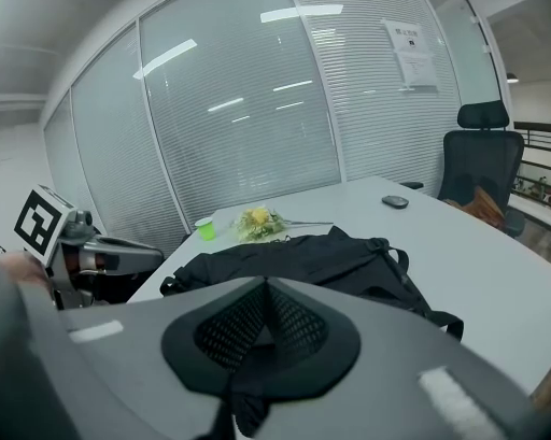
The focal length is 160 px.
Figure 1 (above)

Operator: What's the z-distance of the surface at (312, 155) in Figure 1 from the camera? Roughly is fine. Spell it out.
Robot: Eighty-five centimetres.
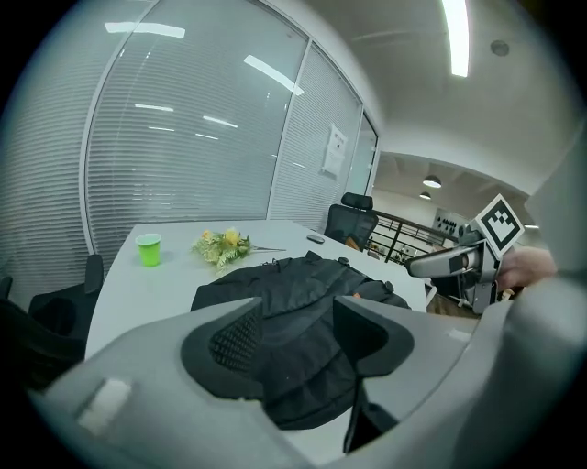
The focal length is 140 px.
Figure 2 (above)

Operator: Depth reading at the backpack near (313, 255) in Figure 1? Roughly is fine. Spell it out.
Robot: Thirty-one centimetres.
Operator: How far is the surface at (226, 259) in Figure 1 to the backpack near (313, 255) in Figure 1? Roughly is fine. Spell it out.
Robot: Twenty centimetres.
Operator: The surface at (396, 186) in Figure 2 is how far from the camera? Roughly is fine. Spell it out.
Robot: Two hundred eighty-five centimetres.
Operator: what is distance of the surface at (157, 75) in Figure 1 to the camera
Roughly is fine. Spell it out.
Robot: Sixty-five centimetres.
